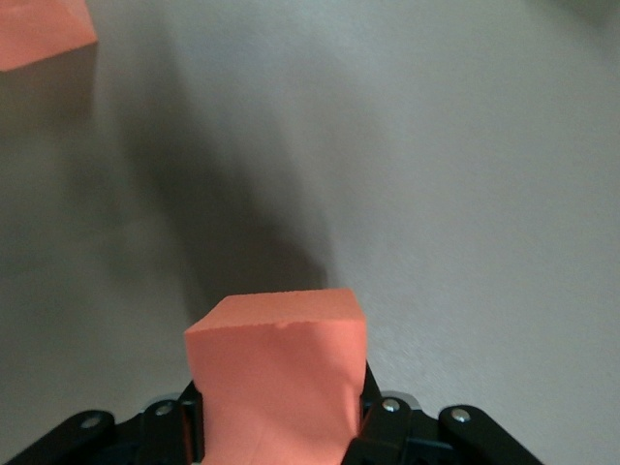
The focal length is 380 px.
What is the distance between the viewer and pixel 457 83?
22.2 cm

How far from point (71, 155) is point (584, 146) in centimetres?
30.3

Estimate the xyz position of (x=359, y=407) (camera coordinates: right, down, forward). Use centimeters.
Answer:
(1.5, 5.6, 12.1)

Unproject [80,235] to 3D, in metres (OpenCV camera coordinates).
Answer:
(-0.134, 0.001, 0.215)

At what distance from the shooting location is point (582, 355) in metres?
0.215

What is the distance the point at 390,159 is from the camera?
0.220 m

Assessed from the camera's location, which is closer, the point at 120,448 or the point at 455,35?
the point at 120,448

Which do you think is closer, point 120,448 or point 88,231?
point 120,448

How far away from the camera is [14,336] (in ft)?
0.695

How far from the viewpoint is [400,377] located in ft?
0.700

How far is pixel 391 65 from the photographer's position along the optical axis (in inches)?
8.76

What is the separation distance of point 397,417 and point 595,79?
0.773ft

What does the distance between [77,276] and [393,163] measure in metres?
0.195

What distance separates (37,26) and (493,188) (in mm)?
266

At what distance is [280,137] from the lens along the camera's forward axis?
0.720ft

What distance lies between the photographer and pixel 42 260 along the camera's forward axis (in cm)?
21.4
